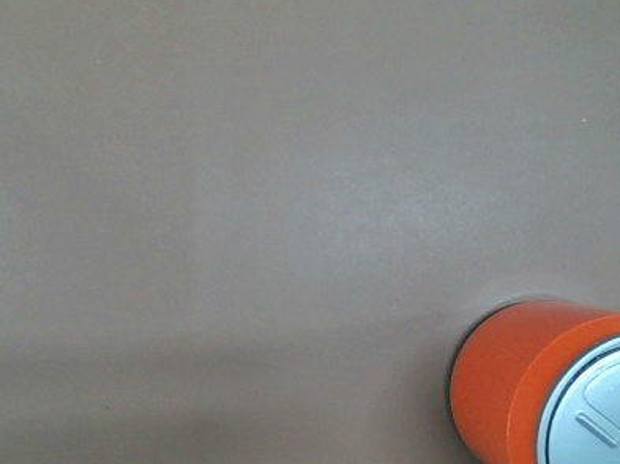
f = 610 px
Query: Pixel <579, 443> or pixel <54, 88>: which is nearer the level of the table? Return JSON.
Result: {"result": "pixel <54, 88>"}
